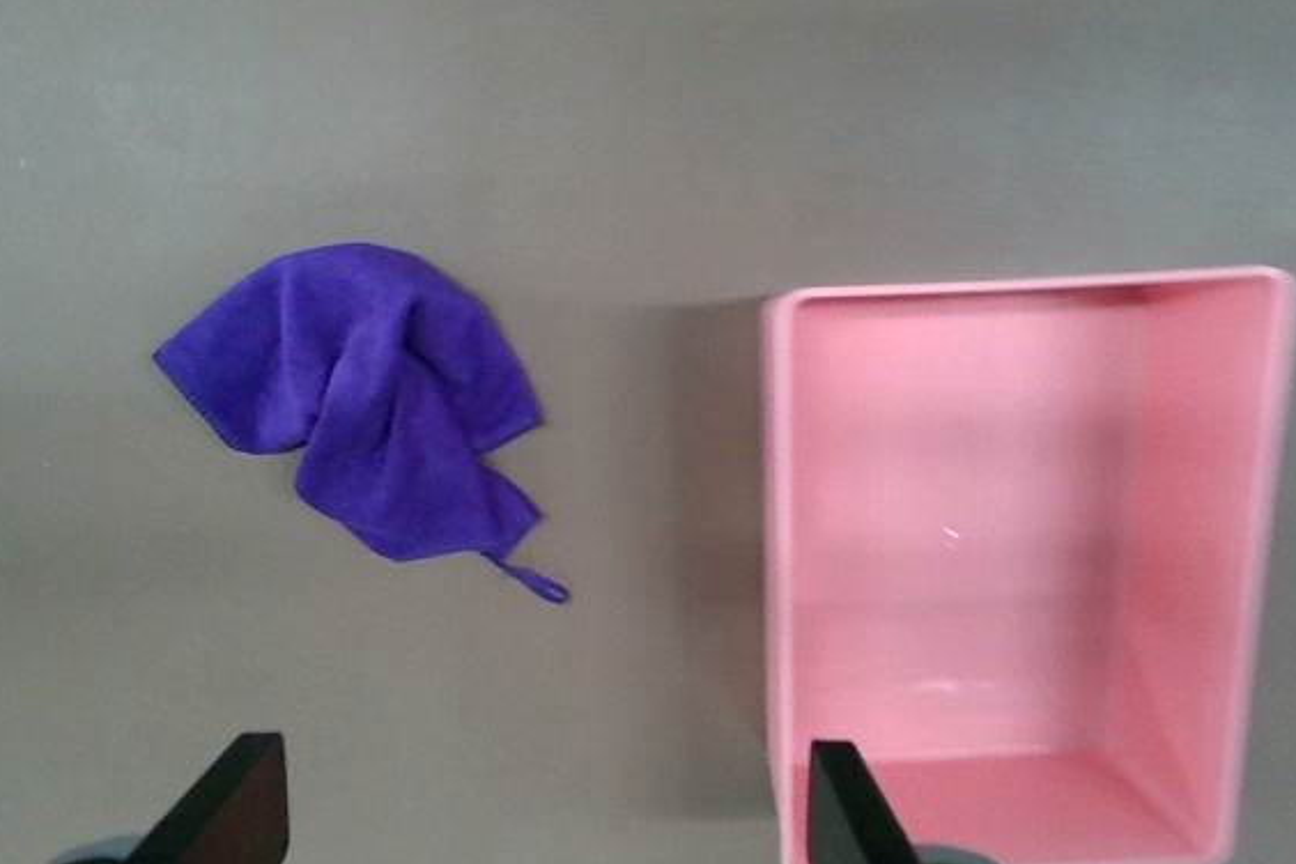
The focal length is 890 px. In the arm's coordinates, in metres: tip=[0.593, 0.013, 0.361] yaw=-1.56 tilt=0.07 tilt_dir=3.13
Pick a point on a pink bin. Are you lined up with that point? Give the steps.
Pink bin: at (1019, 469)
Where the gripper would land: (591, 417)
Gap right in the picture ≈ 0.256 m
Gap up in the picture ≈ -0.034 m
Picture right, in the arm's axes = (cos(yaw), sin(yaw)) = (cos(-1.56), sin(-1.56)) = (0.011, -1.000)
Picture up, in the arm's axes = (-sin(yaw), cos(yaw)) = (1.000, 0.011)
Move = gap right × picture right + gap up × picture up = 0.256 × (0.011, -1.000) + (-0.034) × (1.000, 0.011) = (-0.031, -0.256) m
Target = tip + move = (0.593, 0.013) + (-0.031, -0.256) = (0.562, -0.243) m
Length of the move = √((-0.031)² + (-0.256)²) = 0.258 m
Lined up (within 0.02 m)? 0.258 ≥ 0.02, so no
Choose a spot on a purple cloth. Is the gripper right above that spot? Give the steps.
Purple cloth: at (345, 355)
Where the gripper would land: (591, 417)
Gap right in the picture ≈ -0.135 m
Gap up in the picture ≈ 0.040 m
Picture right, in the arm's axes = (cos(yaw), sin(yaw)) = (cos(-1.56), sin(-1.56)) = (0.011, -1.000)
Picture up, in the arm's axes = (-sin(yaw), cos(yaw)) = (1.000, 0.011)
Move = gap right × picture right + gap up × picture up = -0.135 × (0.011, -1.000) + 0.040 × (1.000, 0.011) = (0.039, 0.135) m
Target = tip + move = (0.593, 0.013) + (0.039, 0.135) = (0.632, 0.148) m
Length of the move = √(0.039² + 0.135²) = 0.141 m
Lined up (within 0.02 m)? 0.141 ≥ 0.02, so no
